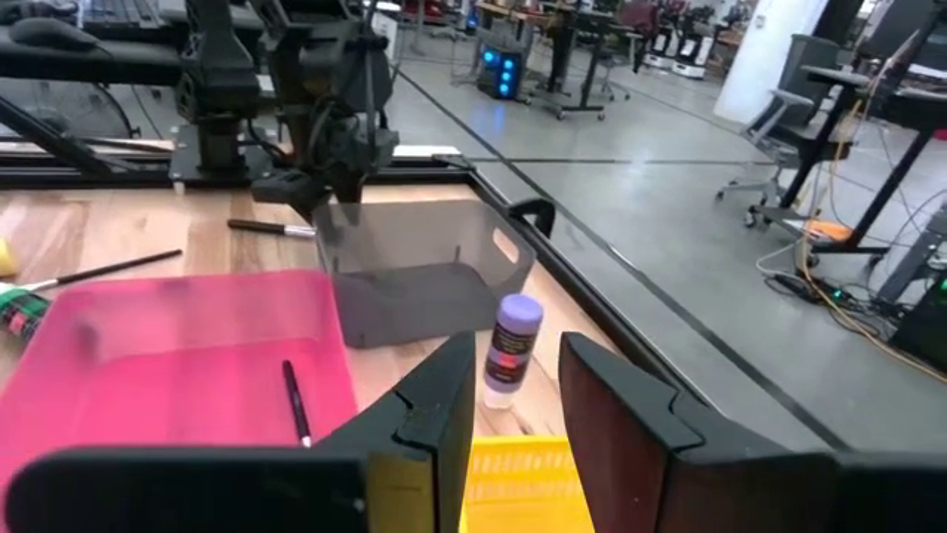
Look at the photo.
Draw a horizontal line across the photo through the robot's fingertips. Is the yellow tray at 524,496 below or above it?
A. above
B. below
B
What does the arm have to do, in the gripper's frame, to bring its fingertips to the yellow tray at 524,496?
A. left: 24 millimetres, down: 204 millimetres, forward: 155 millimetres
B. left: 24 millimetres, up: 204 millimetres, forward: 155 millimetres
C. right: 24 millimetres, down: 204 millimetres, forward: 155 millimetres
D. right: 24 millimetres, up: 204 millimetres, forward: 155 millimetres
C
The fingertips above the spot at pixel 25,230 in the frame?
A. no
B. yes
A
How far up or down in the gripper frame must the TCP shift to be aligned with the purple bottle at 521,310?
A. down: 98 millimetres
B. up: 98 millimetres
A
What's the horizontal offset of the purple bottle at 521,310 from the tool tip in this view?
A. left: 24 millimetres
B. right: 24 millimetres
B
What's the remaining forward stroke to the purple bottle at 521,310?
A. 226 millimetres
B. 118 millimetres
A
